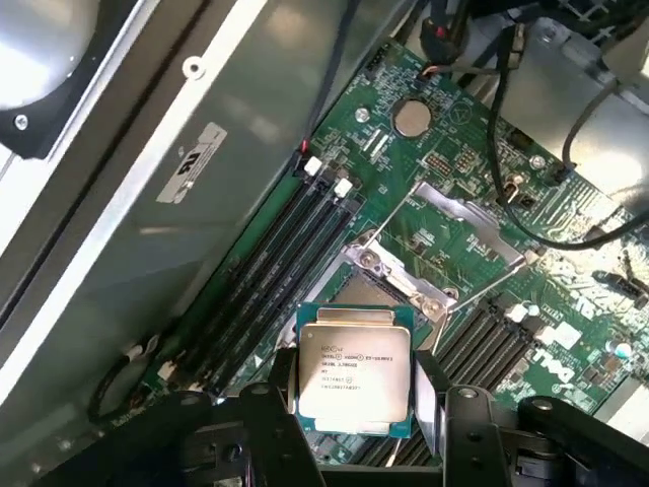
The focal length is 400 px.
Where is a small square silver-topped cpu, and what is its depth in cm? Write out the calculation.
Location: (355, 365)
Endpoints: (354, 324), (354, 421)
Size in the image = 421 - 324 = 97 px
Actual size: about 3.4 cm
Distance from the camera = focal length * actual size / size in the image = 400 * 3.4 / 97 = 14.0 cm
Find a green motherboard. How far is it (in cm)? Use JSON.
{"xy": [575, 365], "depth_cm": 23.0}
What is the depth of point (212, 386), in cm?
24.8
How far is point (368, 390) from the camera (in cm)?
13.9
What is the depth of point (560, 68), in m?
0.23
